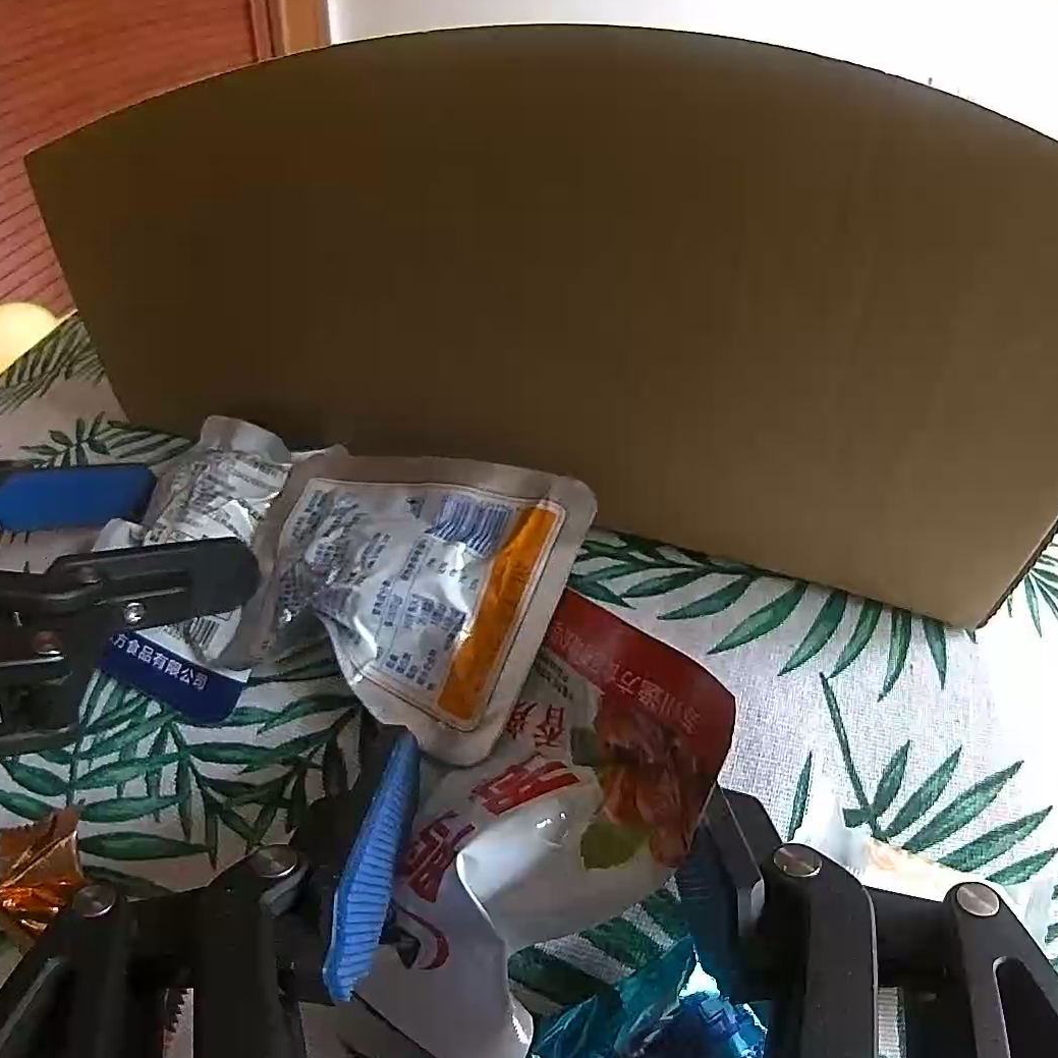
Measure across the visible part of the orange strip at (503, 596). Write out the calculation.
True span ≈ 4.7 cm
Endpoints: (454, 717), (540, 507)
Span in pixels = √((540 - 454)² + (717 - 507)²) = 227 px
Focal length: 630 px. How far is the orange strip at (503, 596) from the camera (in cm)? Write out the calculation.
Depth = focal length · true span / span in pixels = 630 · 4.7 / 227 = 13.0 cm
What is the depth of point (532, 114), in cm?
8.6
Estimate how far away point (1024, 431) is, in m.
0.095
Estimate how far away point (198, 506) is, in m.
0.149
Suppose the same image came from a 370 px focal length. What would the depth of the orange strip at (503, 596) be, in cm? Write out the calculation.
Depth = focal length · true span / span in pixels = 370 · 4.7 / 227 = 7.7 cm
